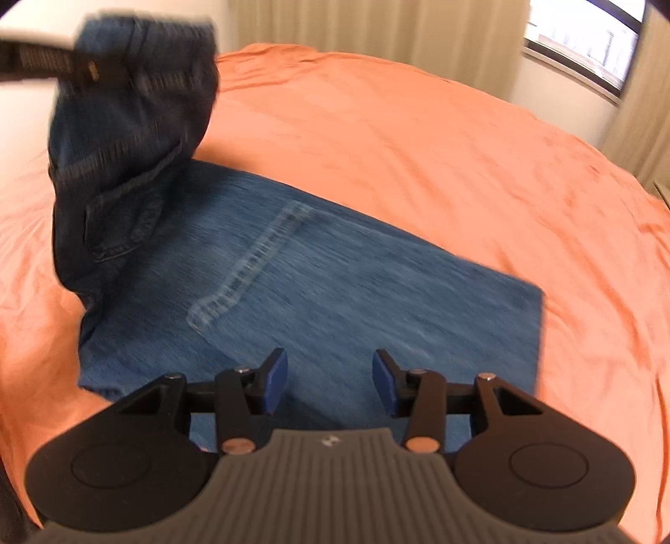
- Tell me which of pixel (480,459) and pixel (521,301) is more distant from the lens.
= pixel (521,301)
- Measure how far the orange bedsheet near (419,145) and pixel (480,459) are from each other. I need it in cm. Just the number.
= 42.5
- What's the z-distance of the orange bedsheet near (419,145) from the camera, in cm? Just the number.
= 39.8
